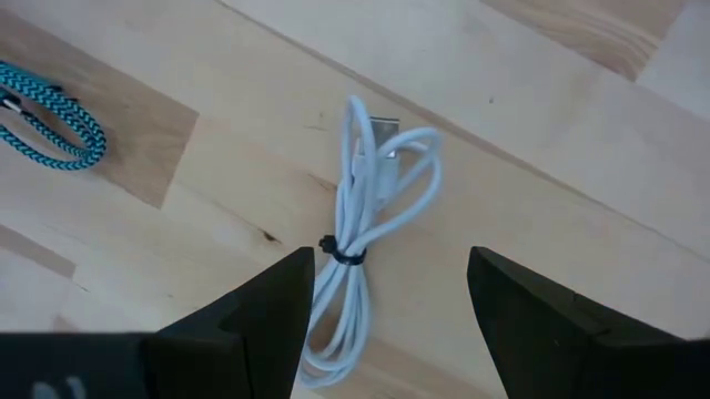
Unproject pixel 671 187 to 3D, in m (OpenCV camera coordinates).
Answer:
(0.121, -0.005, 0.138)

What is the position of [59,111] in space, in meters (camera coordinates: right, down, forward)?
(-0.117, -0.035, 0.138)

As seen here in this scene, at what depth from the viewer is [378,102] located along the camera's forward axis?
14.2 cm

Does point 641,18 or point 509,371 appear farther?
point 641,18

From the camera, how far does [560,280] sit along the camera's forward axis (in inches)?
5.80

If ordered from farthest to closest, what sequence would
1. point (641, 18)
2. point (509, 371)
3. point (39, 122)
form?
point (39, 122), point (641, 18), point (509, 371)

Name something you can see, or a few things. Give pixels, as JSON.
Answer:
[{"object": "white cable", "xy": [364, 235]}]

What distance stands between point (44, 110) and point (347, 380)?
0.578 ft

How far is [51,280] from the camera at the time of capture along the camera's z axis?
16.5cm

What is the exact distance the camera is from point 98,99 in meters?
0.150

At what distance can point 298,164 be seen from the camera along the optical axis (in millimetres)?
148

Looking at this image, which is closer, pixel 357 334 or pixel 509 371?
pixel 509 371

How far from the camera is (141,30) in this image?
0.475ft

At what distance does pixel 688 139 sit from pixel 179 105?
20.1cm

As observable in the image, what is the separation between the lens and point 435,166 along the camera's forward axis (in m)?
0.134

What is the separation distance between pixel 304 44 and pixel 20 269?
0.167 metres

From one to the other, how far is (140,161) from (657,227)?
0.214 metres

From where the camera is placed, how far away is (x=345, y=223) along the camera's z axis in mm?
137
